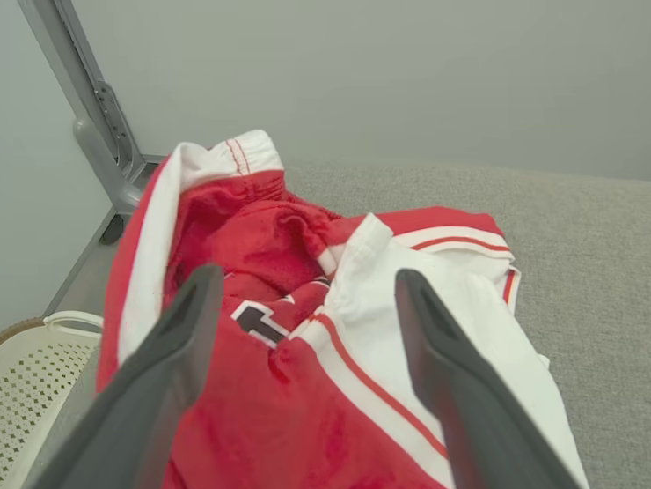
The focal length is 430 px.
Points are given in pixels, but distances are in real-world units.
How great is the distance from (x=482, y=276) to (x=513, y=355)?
0.047 metres

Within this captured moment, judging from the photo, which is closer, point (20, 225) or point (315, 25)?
point (20, 225)

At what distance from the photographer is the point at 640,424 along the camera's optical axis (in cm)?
22.2

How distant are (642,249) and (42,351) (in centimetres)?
63.6

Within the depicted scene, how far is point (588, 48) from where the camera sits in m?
0.577

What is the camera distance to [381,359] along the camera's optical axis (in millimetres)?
176

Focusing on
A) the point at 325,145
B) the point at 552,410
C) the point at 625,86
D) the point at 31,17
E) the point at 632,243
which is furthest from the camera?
the point at 325,145

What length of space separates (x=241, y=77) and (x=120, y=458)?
706mm

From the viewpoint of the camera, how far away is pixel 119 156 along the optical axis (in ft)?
2.464

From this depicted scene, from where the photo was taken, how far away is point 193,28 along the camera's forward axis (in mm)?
644

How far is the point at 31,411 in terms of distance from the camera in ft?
1.666

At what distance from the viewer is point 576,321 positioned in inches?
10.43

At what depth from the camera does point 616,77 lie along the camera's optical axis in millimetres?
594

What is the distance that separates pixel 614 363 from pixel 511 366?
75mm

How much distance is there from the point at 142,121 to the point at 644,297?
0.788 m

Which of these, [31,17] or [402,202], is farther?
[31,17]

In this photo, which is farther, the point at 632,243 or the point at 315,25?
the point at 315,25

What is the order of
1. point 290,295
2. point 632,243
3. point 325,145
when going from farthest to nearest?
point 325,145 > point 632,243 > point 290,295

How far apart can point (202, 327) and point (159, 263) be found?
0.060 meters

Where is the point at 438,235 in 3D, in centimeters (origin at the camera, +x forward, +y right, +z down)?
(24.3, 6.2, -0.5)

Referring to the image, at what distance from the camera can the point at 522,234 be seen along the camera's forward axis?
12.49 inches

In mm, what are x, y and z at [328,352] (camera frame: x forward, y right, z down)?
(159, 1, 40)

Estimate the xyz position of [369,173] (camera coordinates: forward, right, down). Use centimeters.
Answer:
(37.0, 3.7, -6.0)
